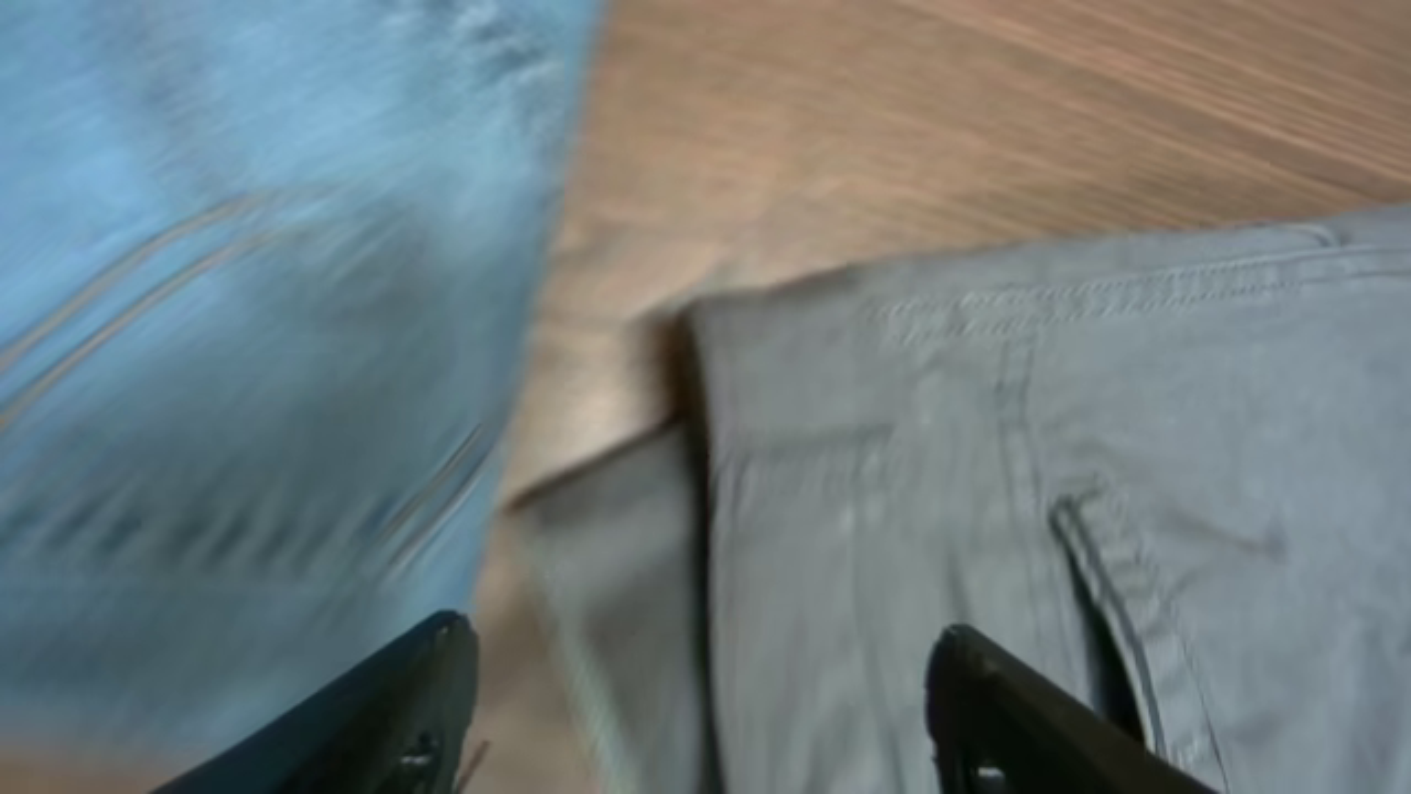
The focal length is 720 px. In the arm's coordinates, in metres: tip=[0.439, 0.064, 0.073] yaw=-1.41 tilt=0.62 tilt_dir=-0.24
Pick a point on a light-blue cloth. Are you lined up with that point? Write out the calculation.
Light-blue cloth: pixel (281, 162)
Where the gripper would land if lowered vertically: (611, 573)
Offset right in the image: about -0.068 m
Offset up in the image: about 0.080 m
Image right, in the arm's axes = (cos(yaw), sin(yaw)) = (cos(-1.41), sin(-1.41)) = (0.160, -0.987)
Image up, in the arm's axes = (-sin(yaw), cos(yaw)) = (0.987, 0.160)
Move = offset right * image right + offset up * image up = -0.068 * (0.160, -0.987) + 0.080 * (0.987, 0.160) = (0.068, 0.080) m
Target = tip + move = (0.439, 0.064) + (0.068, 0.080) = (0.507, 0.144) m
Length of the move = sqrt(0.068^2 + 0.080^2) = 0.105 m
Lined up (within 0.02 m)? 0.105 >= 0.02, so no
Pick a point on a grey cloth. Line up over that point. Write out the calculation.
Grey cloth: pixel (1030, 428)
Where the gripper would land if lowered vertically: (611, 573)
Offset right in the image: about 0.118 m
Offset up in the image: about 0.038 m
Image right, in the arm's axes = (cos(yaw), sin(yaw)) = (cos(-1.41), sin(-1.41)) = (0.160, -0.987)
Image up, in the arm's axes = (-sin(yaw), cos(yaw)) = (0.987, 0.160)
Move = offset right * image right + offset up * image up = 0.118 * (0.160, -0.987) + 0.038 * (0.987, 0.160) = (0.056, -0.110) m
Target = tip + move = (0.439, 0.064) + (0.056, -0.110) = (0.495, -0.046) m
Length of the move = sqrt(0.056^2 + (-0.110)^2) = 0.123 m
Lined up already (within 0.02 m)? 0.123 >= 0.02, so no
